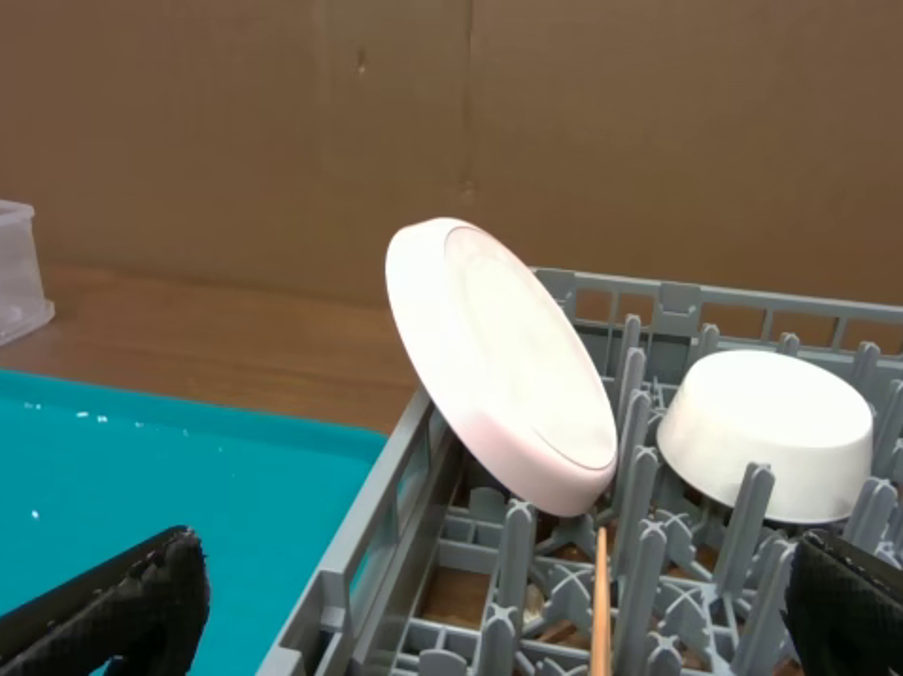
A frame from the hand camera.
By how much should the gripper move forward to bring its tips level with the chopstick at 601,605, in cm?
13 cm
does the gripper need to shift left to line up with the chopstick at 601,605
no
